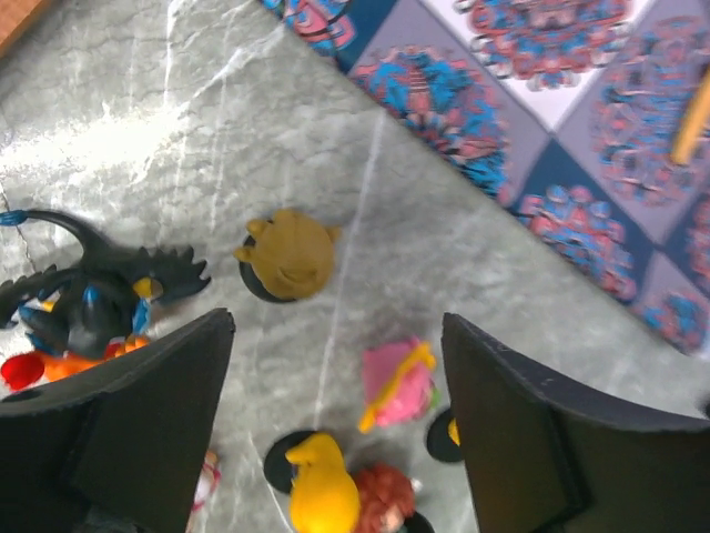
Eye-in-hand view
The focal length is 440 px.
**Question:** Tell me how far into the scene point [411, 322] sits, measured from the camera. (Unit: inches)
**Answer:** I'd estimate 10.4 inches.

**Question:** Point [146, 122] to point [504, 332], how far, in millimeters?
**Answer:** Straight line: 237 millimeters.

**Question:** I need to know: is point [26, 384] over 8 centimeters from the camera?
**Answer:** yes

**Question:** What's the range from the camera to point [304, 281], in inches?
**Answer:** The camera is 7.2 inches from point [304, 281].

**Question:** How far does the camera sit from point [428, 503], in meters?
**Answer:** Maybe 0.303 meters.

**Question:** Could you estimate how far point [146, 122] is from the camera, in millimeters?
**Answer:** It's roughly 203 millimeters from the lens.

